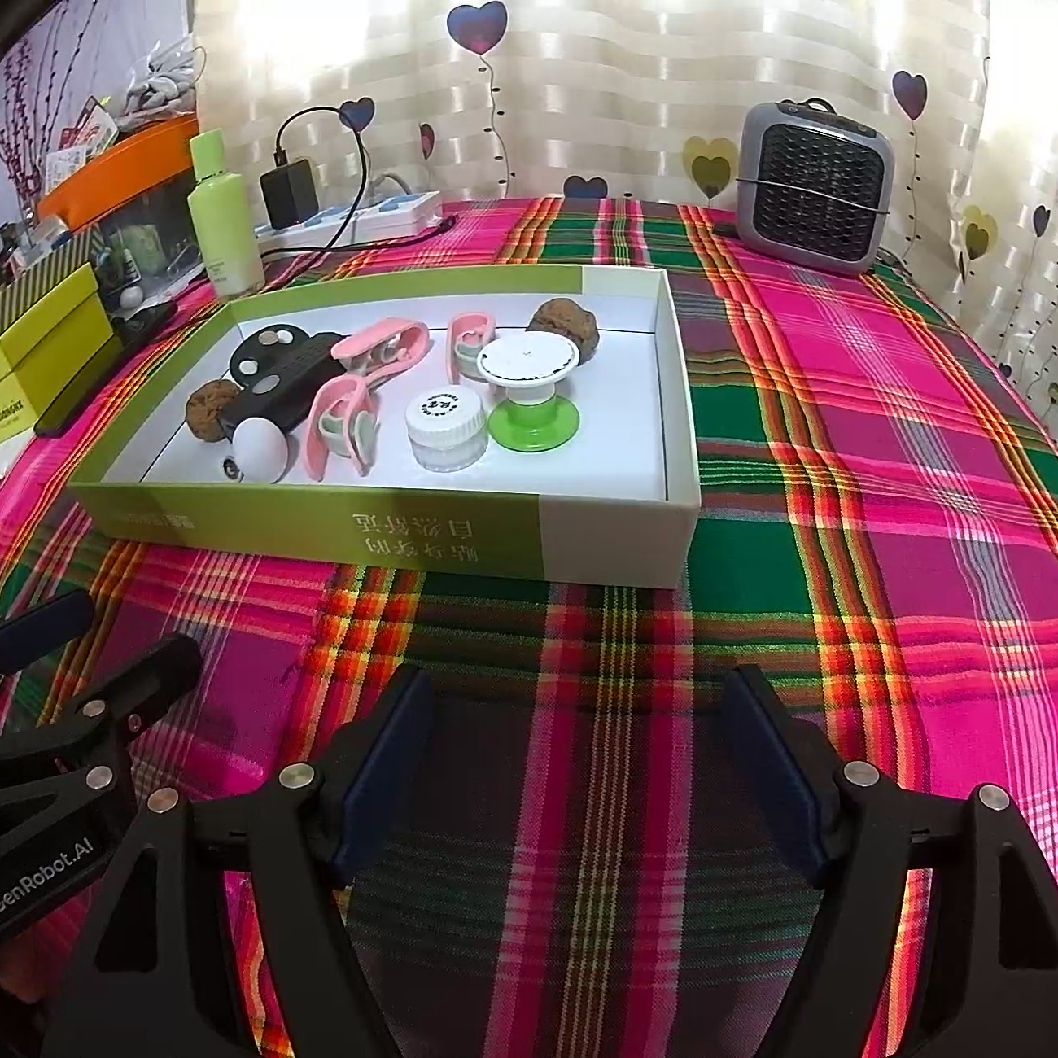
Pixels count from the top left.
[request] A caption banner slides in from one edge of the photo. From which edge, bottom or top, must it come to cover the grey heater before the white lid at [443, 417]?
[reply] top
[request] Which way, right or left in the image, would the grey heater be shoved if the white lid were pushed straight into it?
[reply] right
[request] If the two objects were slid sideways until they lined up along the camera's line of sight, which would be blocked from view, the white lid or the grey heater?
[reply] the grey heater
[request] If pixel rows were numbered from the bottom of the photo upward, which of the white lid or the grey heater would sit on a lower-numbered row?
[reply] the white lid
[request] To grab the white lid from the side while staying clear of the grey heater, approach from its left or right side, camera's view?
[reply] left
